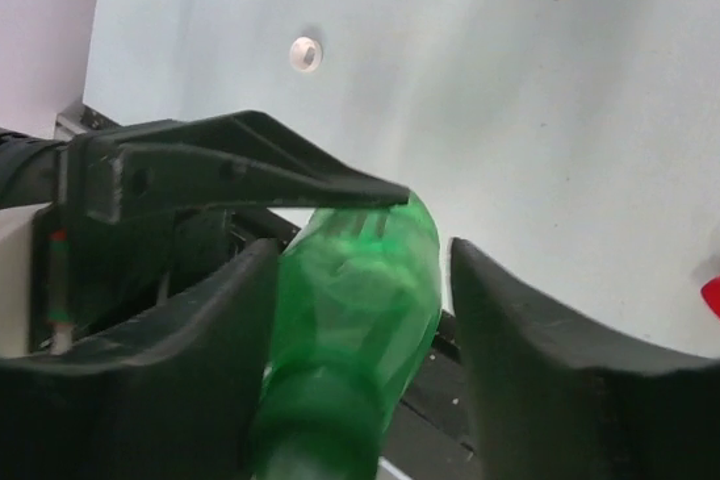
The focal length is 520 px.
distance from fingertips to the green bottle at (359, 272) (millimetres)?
7 millimeters
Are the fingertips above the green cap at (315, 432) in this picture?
yes
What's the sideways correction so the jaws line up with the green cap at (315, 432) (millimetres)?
left by 9 millimeters
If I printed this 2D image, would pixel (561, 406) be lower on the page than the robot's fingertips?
yes
